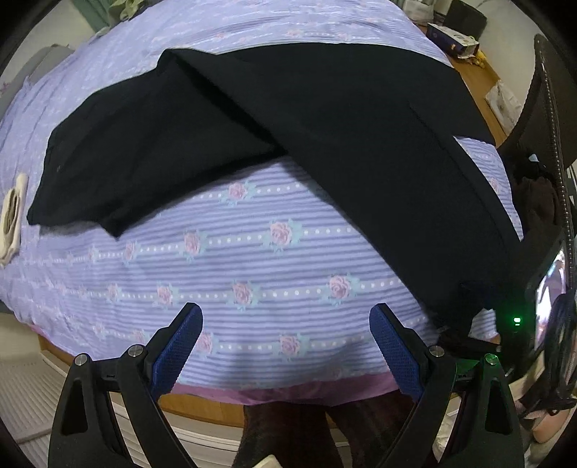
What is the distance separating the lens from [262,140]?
21.1 centimetres

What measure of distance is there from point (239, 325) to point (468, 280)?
245 mm

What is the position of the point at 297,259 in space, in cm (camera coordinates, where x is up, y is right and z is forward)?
(-1.3, 1.0, 19.2)

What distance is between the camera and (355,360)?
18.6cm

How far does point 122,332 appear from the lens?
0.662ft

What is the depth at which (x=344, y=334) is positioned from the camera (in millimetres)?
184

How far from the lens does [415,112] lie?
21.6 centimetres

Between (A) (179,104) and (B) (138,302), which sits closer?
(B) (138,302)

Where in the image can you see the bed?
(252, 252)

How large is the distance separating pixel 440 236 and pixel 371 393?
0.24 m

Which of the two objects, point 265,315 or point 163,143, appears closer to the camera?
point 265,315

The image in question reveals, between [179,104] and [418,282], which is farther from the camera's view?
[179,104]

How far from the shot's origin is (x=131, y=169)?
0.684ft

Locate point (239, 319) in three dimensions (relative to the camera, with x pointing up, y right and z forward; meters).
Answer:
(-0.068, -0.043, 0.191)

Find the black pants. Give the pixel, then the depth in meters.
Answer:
(324, 119), 0.214 meters

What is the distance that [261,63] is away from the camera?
9.21 inches

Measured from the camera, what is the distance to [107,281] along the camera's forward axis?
210mm

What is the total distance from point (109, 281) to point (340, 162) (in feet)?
0.98

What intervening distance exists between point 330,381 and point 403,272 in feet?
0.48
